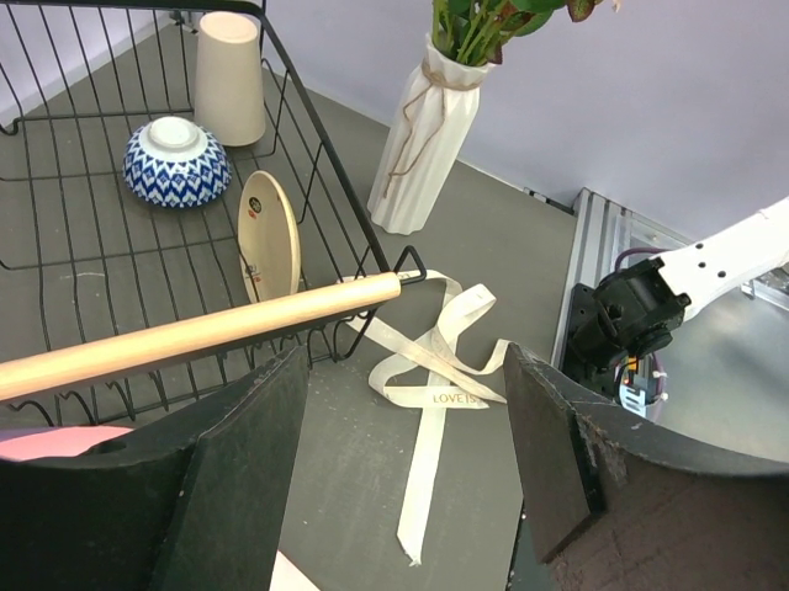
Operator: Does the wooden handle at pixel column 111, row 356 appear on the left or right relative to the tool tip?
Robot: Easy: left.
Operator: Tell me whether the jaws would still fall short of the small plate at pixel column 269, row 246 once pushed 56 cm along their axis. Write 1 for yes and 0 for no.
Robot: 0
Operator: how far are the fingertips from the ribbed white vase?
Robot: Approximately 38.6 cm.
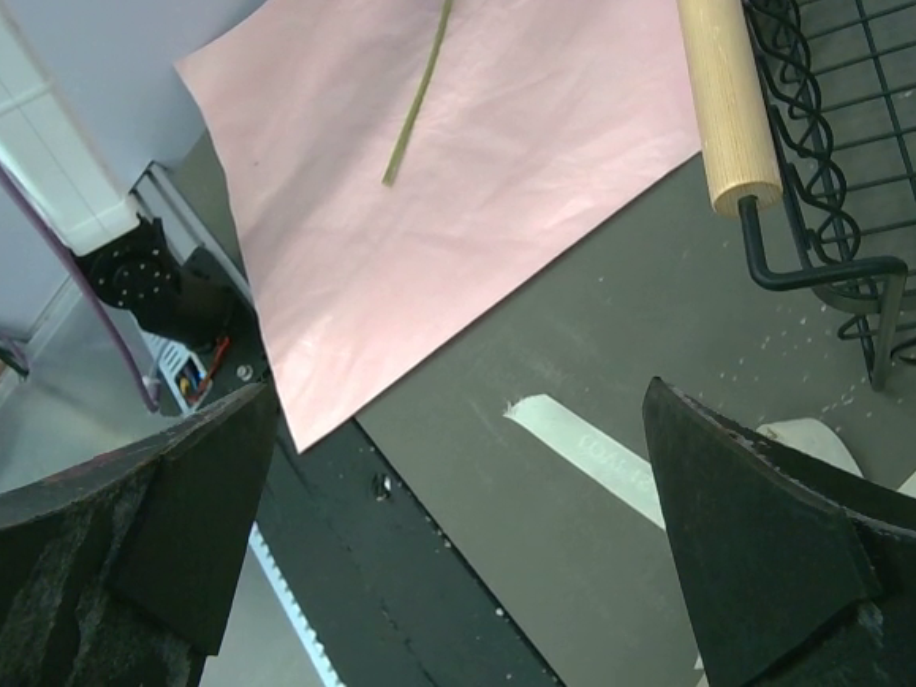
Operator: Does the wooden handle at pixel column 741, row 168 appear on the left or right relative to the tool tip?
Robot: Easy: right.
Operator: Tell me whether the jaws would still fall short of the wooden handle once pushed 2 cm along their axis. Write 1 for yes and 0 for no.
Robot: 1
